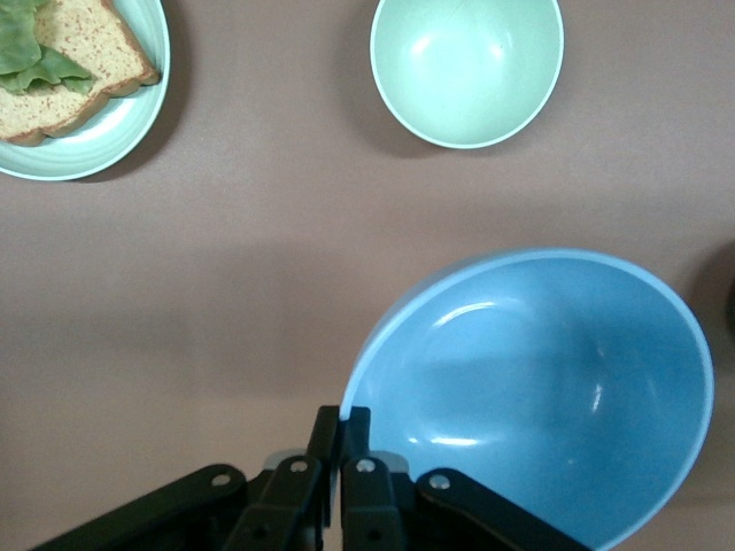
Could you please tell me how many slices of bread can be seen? One slice of bread can be seen.
Distance from camera to the plate at (x=128, y=114) minus distance to the blue bowl at (x=541, y=389): what is it? No need to be exact. 6 in
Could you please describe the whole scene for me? A black gripper is at the rim of a large blue bowl above a plain greyish-brown surface. A smaller mint green bowl sits near the top, and a pale green plate in the upper left corner holds bread with green leaves on it.
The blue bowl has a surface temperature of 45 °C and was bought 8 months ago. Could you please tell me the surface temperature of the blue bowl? The surface temperature of the blue bowl is 45 °C.
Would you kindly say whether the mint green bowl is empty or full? The mint green bowl is empty.
In the actual world, the plate at (x=128, y=114) is how far from the spot at pixel (x=172, y=318)? No need to be exact. 7 in
Give me the direct distance from the blue bowl at (x=541, y=389) to the paler mint bowl at (x=466, y=68). No need to be exact. 11 in
How far does the camera sit from the paler mint bowl at (x=466, y=68)? No need to be exact. 14 in
